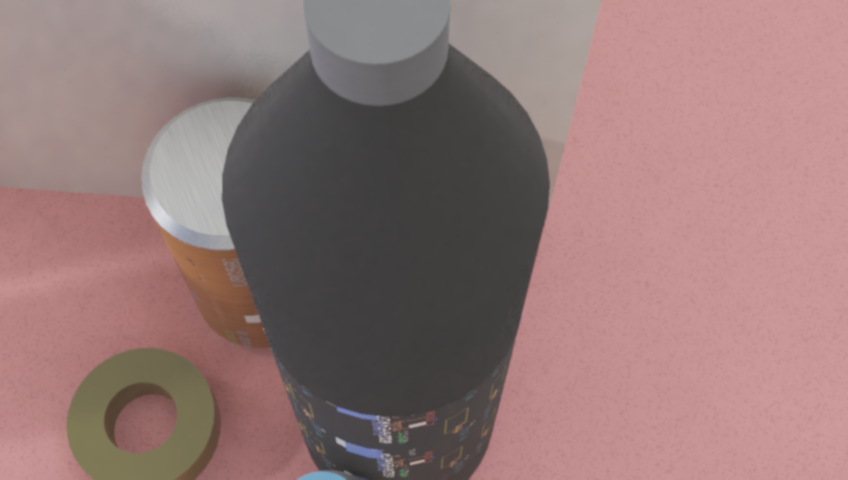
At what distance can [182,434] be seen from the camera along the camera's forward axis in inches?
19.16

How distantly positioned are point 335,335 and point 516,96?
7.29 inches

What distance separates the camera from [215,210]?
417 millimetres

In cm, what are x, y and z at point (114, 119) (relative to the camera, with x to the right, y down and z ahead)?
(-13.5, -5.2, 48.5)

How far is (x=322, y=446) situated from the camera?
426 millimetres

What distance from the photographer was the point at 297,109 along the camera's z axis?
10.05 inches

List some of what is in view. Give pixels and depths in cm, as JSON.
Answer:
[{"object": "bottle", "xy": [388, 237], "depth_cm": 26.2}]

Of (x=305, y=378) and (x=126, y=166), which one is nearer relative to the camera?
(x=305, y=378)

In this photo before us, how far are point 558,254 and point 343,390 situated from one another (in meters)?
0.233

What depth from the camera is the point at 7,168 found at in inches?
21.17

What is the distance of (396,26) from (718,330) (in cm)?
34.7

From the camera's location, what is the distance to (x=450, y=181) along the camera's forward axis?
259 mm

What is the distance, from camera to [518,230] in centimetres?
28.3

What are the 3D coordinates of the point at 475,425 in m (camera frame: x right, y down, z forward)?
(0.019, 0.068, 0.407)

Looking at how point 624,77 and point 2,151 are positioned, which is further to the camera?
point 624,77

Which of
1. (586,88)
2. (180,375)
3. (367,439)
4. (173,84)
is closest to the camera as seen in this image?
(367,439)

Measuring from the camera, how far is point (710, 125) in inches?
22.63

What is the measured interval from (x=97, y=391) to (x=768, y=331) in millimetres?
311
